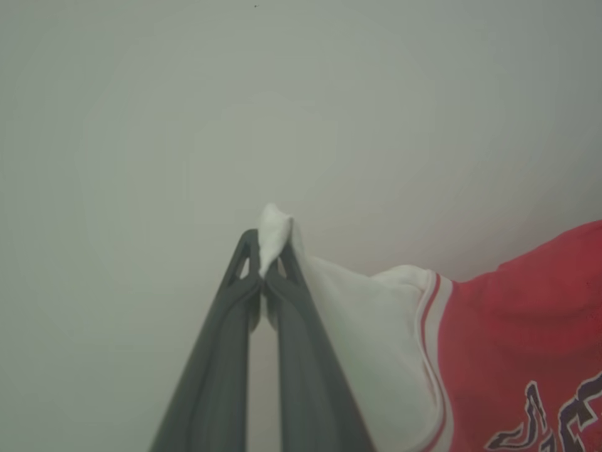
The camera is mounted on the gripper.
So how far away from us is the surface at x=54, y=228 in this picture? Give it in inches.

~9.5 in

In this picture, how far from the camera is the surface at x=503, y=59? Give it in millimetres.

~306 mm

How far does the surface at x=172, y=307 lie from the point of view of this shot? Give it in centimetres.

~27.2 cm

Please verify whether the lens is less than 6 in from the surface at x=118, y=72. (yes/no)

no

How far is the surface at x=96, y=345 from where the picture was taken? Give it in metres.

~0.264 m

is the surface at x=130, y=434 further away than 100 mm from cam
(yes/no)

yes

